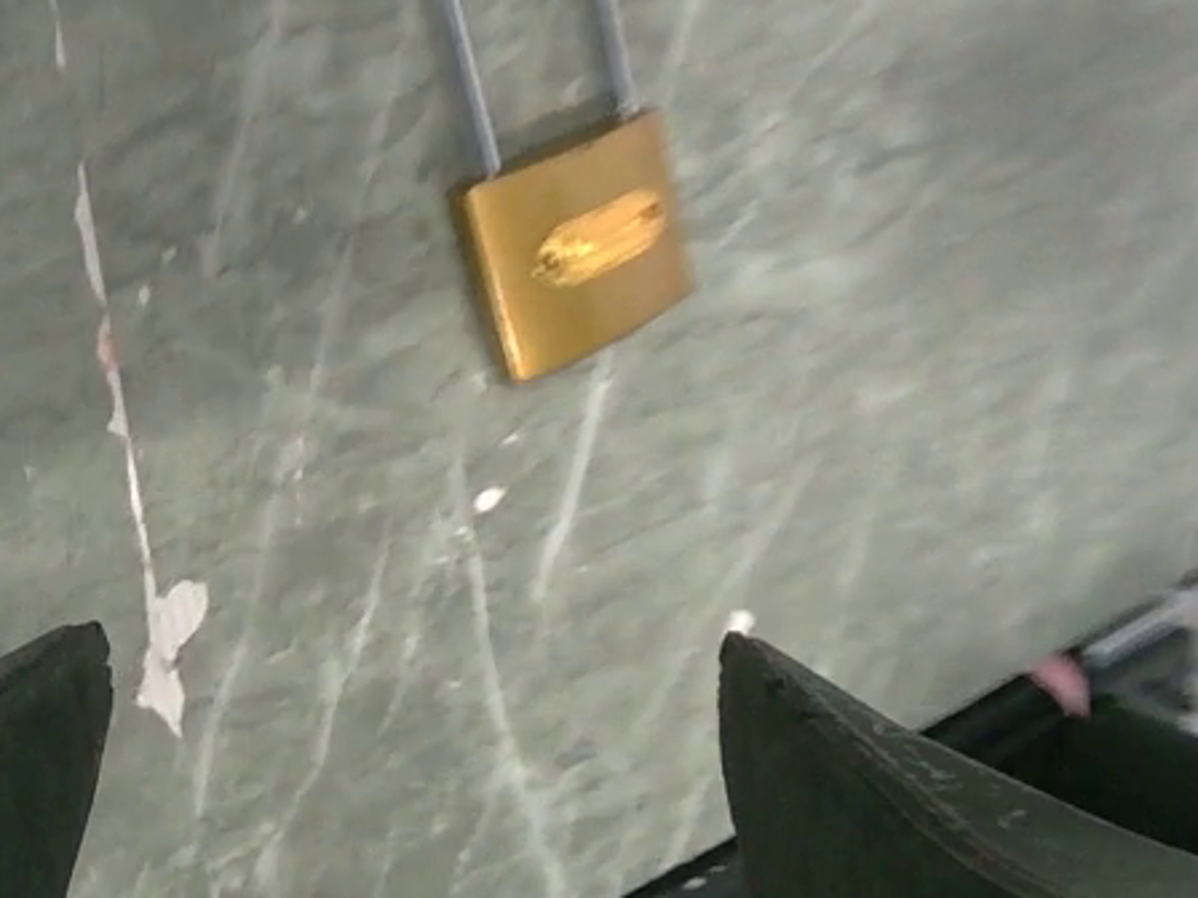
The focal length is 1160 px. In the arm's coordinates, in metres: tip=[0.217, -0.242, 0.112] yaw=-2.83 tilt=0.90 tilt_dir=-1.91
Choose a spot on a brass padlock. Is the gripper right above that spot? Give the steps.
Brass padlock: at (573, 244)
Going straight down, the gripper lands at: (124, 519)
Error right in the picture: about 0.095 m
Error up in the picture: about 0.054 m
Picture right, in the arm's axes = (cos(yaw), sin(yaw)) = (cos(-2.83), sin(-2.83)) = (-0.952, -0.307)
Picture up, in the arm's axes = (-sin(yaw), cos(yaw)) = (0.307, -0.952)
Move = error right * picture right + error up * picture up = 0.095 * (-0.952, -0.307) + 0.054 * (0.307, -0.952) = (-0.074, -0.081) m
Goal = tip + move = (0.217, -0.242) + (-0.074, -0.081) = (0.143, -0.323) m
Distance to move = sqrt((-0.074)^2 + (-0.081)^2) = 0.110 m
Lined up (within 0.02 m)? 0.110 >= 0.02, so no
